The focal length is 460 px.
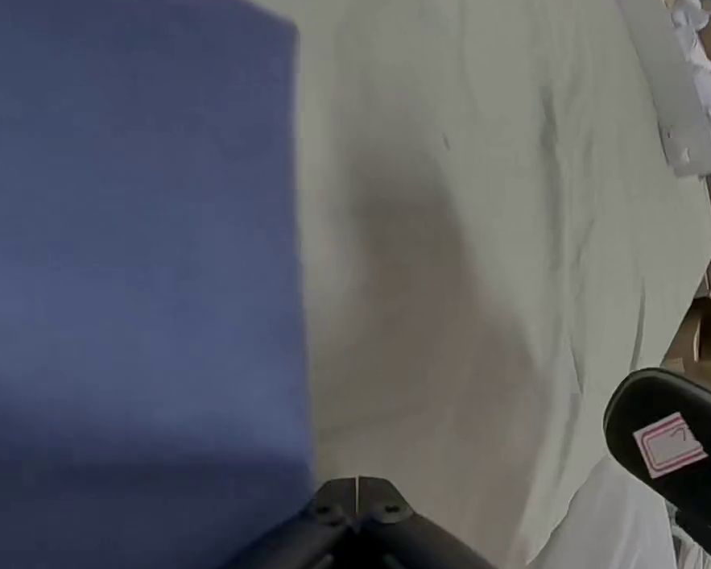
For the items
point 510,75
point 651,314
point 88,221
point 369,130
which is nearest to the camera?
point 88,221

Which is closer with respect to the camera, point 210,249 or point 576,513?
point 210,249

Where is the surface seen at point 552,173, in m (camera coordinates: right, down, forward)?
(0.096, -0.054, 0.206)

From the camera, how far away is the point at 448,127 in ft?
0.510

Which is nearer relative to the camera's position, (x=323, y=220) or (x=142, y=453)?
(x=142, y=453)

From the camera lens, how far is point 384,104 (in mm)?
135

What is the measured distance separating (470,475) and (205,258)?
11.0 centimetres

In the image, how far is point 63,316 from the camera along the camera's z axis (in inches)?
2.84

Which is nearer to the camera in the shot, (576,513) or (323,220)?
(323,220)

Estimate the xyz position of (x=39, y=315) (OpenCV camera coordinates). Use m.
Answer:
(-0.056, 0.005, 0.069)

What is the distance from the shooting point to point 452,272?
0.478 ft

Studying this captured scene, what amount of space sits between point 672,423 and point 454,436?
0.072 m

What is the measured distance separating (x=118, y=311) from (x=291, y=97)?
0.068 metres

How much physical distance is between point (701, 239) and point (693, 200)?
0.059 metres

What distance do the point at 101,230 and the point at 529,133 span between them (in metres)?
0.186

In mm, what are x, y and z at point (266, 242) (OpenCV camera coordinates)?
(-20, -10, 103)

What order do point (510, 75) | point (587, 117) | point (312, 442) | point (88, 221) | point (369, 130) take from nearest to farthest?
point (88, 221) < point (312, 442) < point (369, 130) < point (510, 75) < point (587, 117)

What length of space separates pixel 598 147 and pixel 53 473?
31.2 centimetres

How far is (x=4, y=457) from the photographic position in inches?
2.41

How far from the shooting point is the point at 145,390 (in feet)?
0.270

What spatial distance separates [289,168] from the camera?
0.360ft

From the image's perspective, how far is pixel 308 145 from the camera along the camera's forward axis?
0.376 feet

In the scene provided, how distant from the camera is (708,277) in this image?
959 mm
